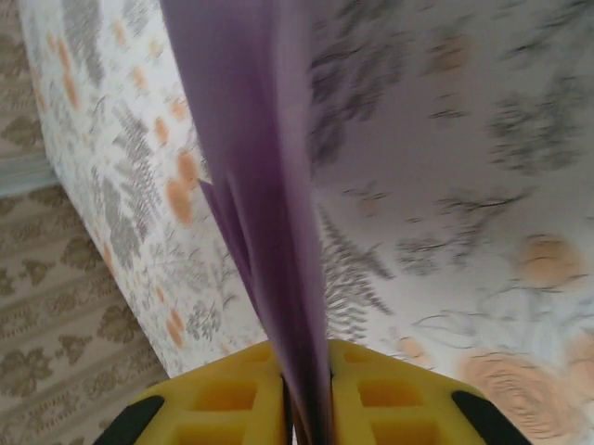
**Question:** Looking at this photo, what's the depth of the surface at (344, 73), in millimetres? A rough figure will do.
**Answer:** It's about 138mm away.

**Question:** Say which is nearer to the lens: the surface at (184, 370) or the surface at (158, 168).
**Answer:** The surface at (158, 168) sits closer.

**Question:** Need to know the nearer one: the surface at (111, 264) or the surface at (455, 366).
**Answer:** Closer: the surface at (455, 366)

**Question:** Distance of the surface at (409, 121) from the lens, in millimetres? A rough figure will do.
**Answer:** Roughly 126mm from the viewpoint.

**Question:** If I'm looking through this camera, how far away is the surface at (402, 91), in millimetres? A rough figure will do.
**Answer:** I'd say 124mm.

